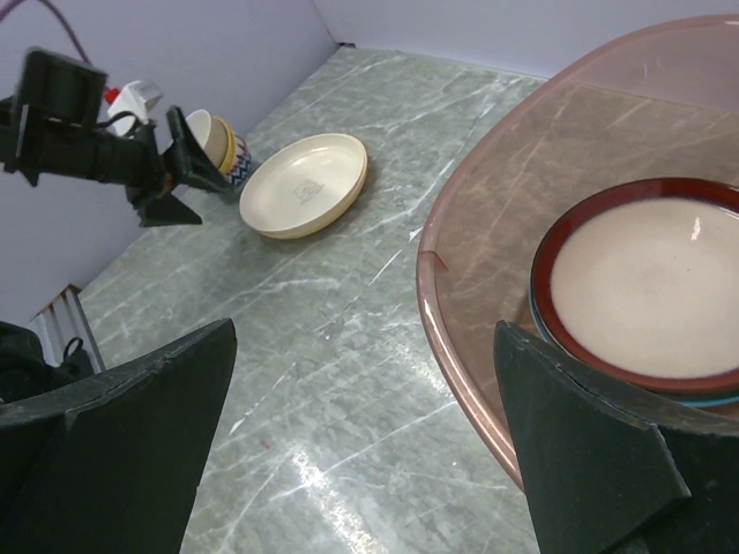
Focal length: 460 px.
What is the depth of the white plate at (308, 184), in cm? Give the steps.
Real span ≈ 19.9 cm
Edge pixels: (248, 224), (363, 148)
Apparent span = √((363 - 248)² + (224 - 148)²) = 138 px
Distance = focal length · real span / apparent span = 460 · 19.9 / 138 = 66.3 cm
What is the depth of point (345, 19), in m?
0.875
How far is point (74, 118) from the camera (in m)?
0.448
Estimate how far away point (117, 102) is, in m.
0.549
